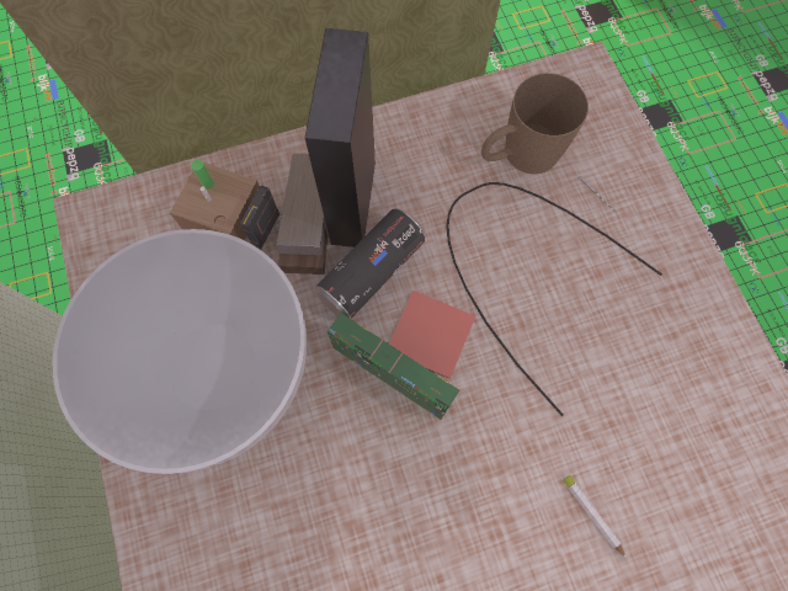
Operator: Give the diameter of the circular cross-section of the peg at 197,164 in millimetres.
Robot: 13 millimeters
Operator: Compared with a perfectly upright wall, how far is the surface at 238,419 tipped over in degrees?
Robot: 51°
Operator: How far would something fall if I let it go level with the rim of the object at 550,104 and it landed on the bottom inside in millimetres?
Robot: 87 millimeters
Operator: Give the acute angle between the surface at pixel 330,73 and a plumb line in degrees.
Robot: 90°
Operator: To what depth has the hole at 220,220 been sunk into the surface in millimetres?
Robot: 4 millimeters
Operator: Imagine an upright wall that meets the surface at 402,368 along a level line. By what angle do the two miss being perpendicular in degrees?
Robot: 0°
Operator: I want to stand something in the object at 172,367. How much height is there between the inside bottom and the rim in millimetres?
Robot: 105 millimeters
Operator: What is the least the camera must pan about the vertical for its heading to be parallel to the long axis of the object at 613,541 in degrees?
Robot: 35°
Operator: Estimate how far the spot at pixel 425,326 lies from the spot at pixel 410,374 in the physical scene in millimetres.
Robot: 99 millimeters
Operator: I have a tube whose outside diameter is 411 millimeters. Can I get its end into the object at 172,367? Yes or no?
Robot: no
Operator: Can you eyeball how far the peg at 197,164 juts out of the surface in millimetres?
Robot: 42 millimeters
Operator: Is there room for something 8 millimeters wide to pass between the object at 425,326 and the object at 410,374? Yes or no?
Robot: no
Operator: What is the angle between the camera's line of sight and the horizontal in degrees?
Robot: 71°
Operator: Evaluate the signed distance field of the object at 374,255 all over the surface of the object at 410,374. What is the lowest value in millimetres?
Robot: 7 millimeters
